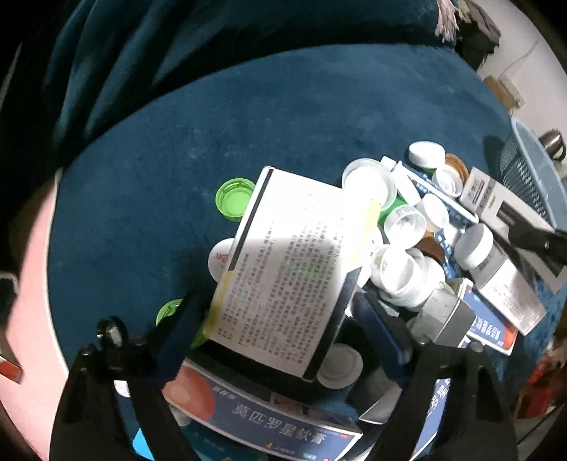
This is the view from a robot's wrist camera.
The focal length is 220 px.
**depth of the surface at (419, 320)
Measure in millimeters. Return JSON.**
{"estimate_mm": 108}

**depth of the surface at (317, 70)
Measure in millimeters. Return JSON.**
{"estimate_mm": 212}

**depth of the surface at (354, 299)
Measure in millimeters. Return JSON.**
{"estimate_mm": 107}

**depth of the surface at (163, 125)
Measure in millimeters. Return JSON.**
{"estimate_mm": 177}

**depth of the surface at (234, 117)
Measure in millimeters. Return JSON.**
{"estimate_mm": 180}

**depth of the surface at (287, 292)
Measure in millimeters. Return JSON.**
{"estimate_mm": 101}

